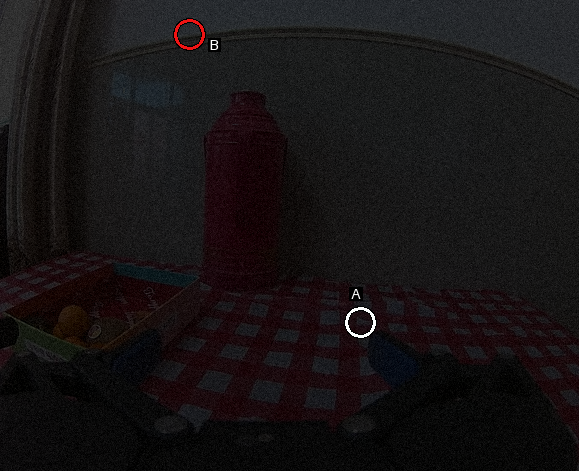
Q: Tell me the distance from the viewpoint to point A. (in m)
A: 0.449
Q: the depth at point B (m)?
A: 0.647
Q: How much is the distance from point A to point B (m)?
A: 0.738
